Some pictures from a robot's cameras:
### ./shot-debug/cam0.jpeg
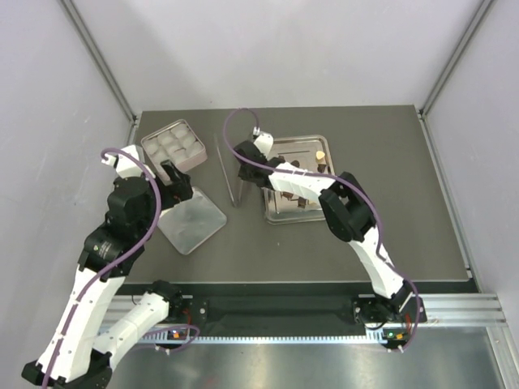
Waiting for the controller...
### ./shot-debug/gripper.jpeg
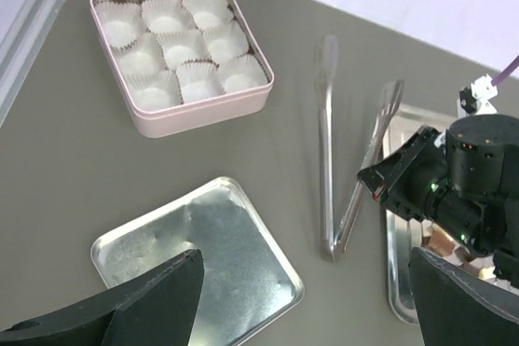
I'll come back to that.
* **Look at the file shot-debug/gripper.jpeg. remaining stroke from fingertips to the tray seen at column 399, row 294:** 151 mm
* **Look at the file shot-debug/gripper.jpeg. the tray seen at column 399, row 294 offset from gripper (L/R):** right 128 mm
